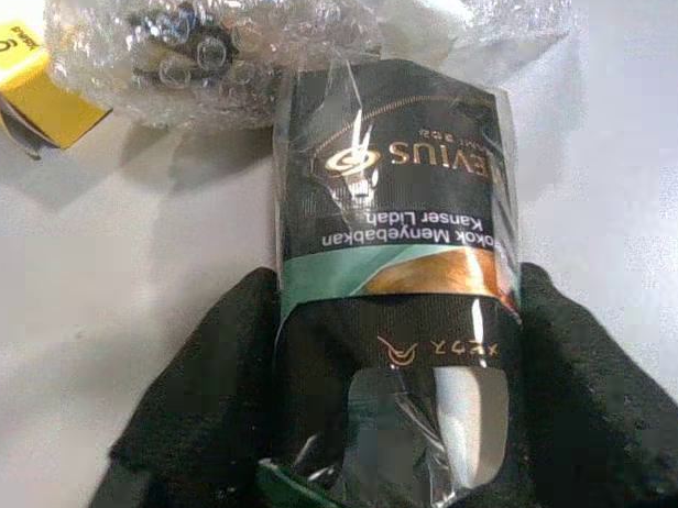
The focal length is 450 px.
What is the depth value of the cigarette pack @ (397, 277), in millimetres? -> 73 mm.
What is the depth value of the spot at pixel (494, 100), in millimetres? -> 96 mm.
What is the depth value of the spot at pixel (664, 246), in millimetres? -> 108 mm.
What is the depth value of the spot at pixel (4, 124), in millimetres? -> 128 mm.
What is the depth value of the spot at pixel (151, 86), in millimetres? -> 102 mm.
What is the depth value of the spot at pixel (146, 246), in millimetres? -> 129 mm.
